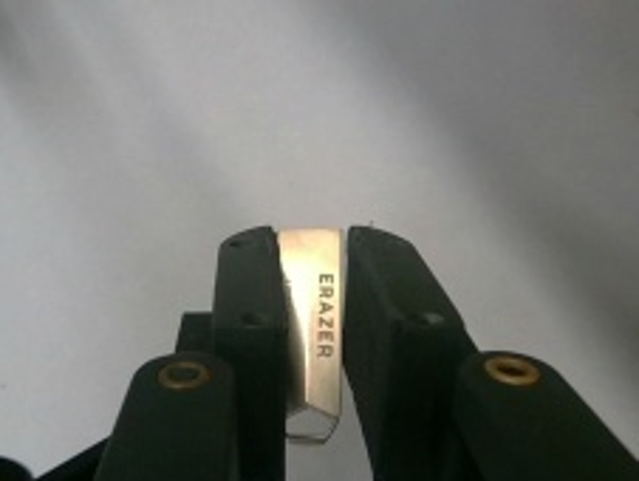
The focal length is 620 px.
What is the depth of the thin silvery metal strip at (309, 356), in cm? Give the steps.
True size ≈ 3.5 cm
Endpoints: (309, 230), (309, 442)
Size in the image = 442 − 230 = 212 px
Distance from the camera = focal length × true size ÷ size in the image = 620 × 3.5 ÷ 212 = 10.2 cm
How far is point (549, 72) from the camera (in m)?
0.153
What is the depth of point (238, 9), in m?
0.192
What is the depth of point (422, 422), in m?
0.081
